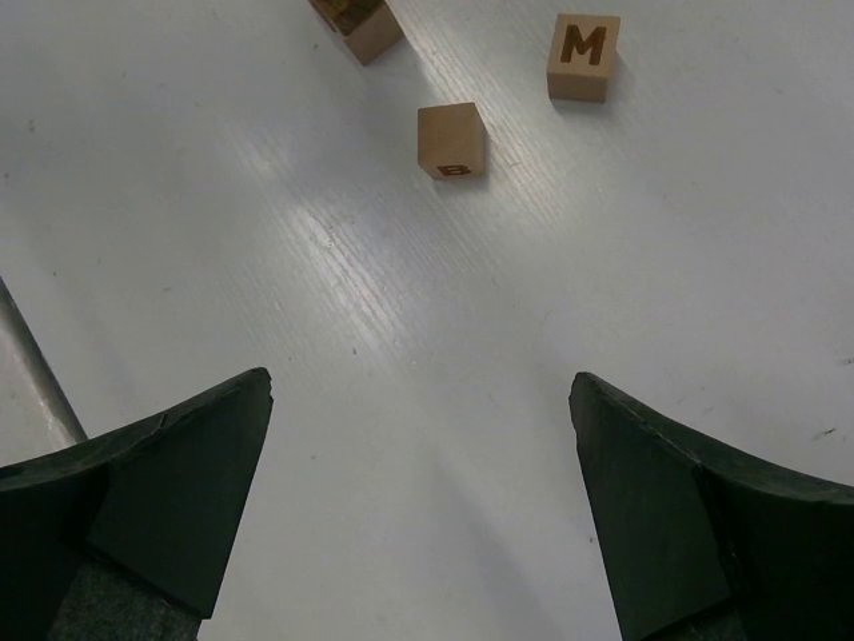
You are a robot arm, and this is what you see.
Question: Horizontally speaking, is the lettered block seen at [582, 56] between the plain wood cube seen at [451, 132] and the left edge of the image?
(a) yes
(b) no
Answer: b

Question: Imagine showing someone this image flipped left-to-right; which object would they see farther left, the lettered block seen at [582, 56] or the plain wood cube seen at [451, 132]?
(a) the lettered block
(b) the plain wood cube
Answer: a

